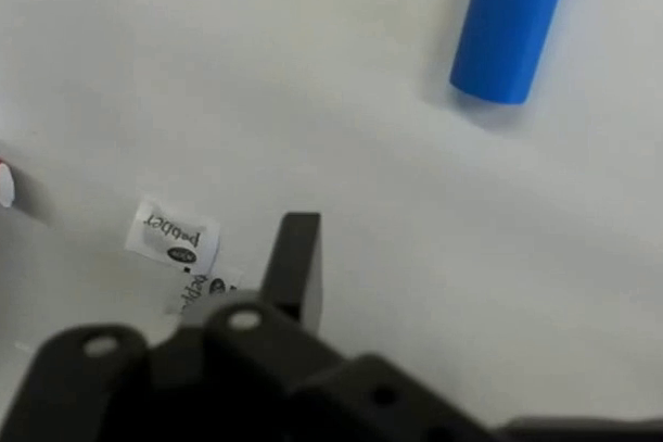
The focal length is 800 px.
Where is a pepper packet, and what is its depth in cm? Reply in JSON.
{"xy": [170, 239], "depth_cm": 34.6}
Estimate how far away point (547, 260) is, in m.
0.33
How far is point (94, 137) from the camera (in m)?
0.33
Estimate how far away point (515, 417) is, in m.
0.36
